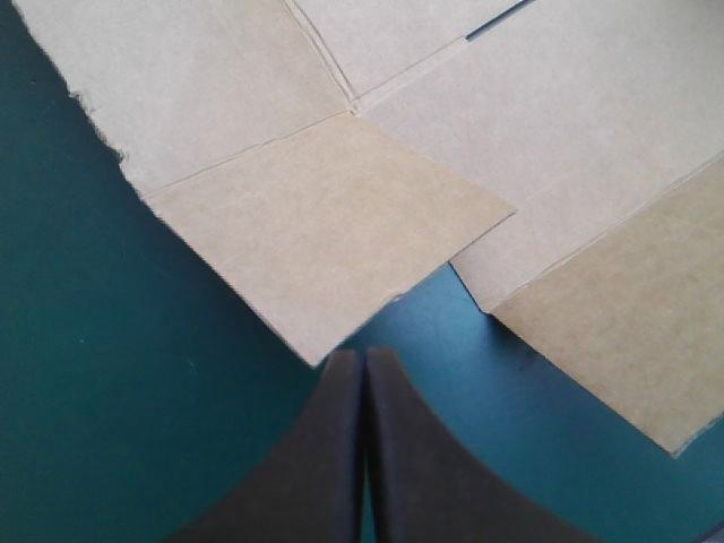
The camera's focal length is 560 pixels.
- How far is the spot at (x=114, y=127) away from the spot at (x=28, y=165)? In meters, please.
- 0.038m
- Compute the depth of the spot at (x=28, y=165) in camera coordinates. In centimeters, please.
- 23.2cm
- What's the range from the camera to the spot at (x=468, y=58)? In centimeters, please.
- 24.3cm
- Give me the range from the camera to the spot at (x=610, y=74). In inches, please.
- 9.6in
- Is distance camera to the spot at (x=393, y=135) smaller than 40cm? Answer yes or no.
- Yes
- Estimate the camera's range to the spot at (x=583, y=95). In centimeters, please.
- 24.4cm
